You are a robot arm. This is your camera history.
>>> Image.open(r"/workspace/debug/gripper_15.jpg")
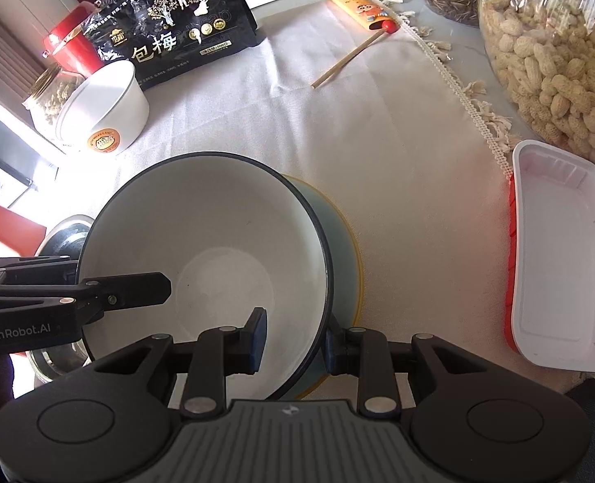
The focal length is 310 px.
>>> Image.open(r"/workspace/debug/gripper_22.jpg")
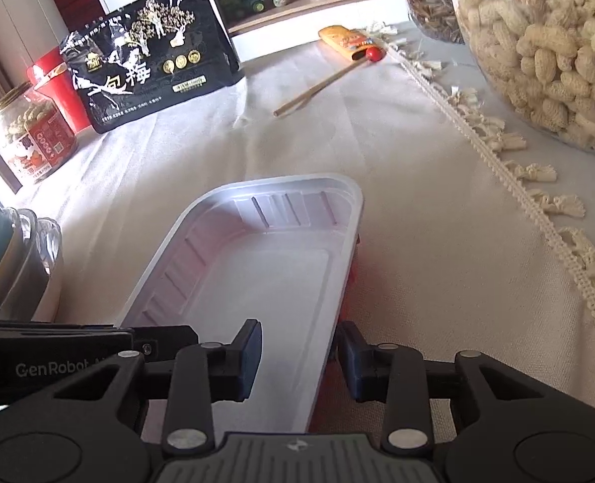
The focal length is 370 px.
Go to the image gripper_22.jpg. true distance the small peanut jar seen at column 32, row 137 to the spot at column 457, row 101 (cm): 54.5
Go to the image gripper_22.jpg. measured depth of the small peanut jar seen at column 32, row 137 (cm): 43.0
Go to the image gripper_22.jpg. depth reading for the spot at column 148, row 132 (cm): 44.4
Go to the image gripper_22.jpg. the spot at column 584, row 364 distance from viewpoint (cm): 13.1
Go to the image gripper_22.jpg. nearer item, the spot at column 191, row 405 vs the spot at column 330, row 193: spot at column 191, row 405
